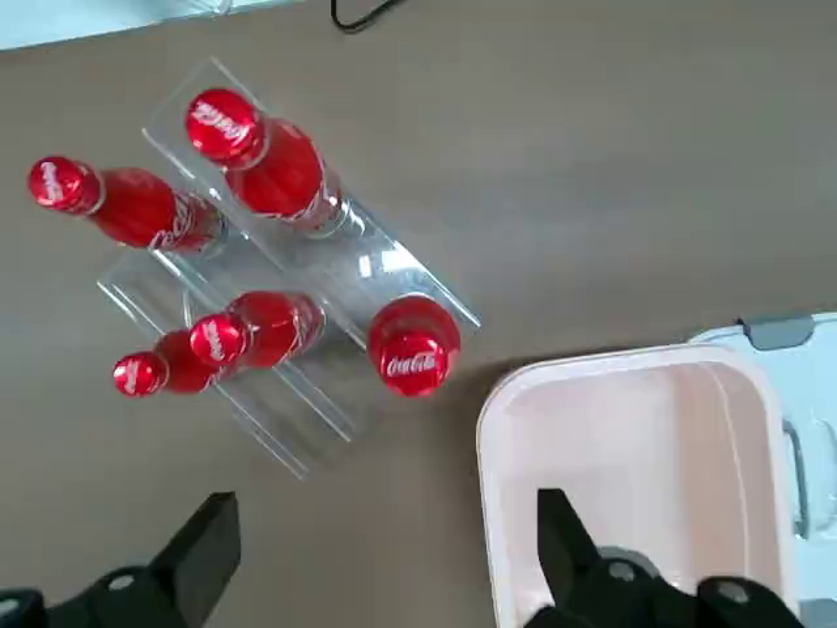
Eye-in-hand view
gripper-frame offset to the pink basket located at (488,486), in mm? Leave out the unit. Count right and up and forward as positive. (61, -106, 230)
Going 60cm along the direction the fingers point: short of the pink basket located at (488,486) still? No
